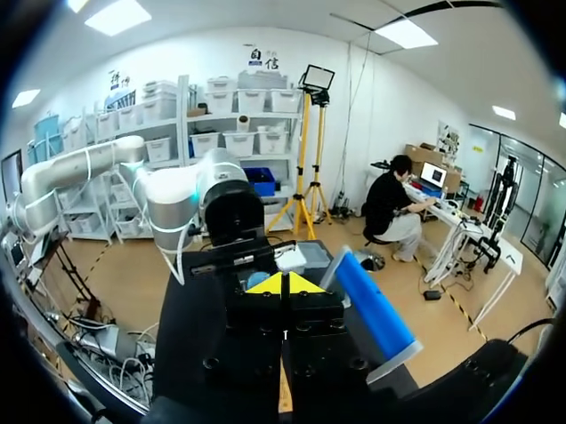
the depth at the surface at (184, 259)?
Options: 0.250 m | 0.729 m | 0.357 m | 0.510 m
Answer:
0.729 m
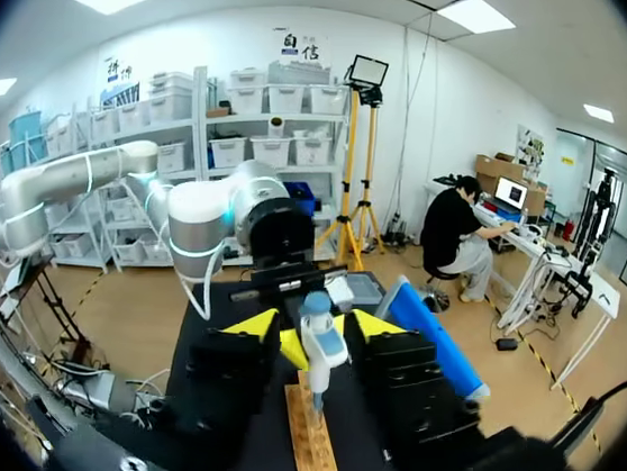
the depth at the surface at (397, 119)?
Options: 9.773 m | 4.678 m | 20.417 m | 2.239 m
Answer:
2.239 m
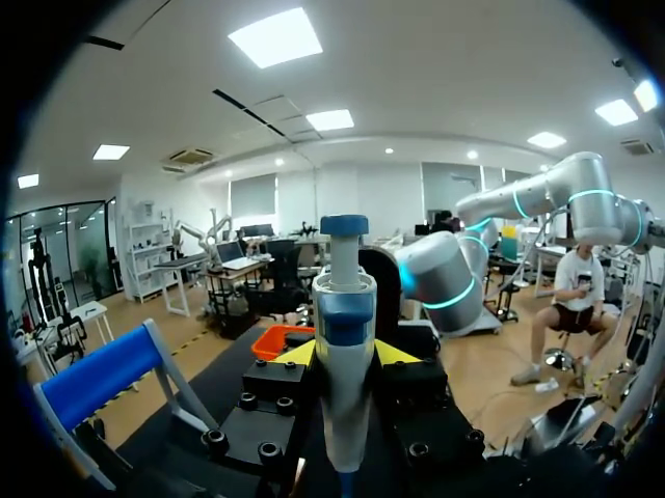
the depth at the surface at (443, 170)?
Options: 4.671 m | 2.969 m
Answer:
4.671 m
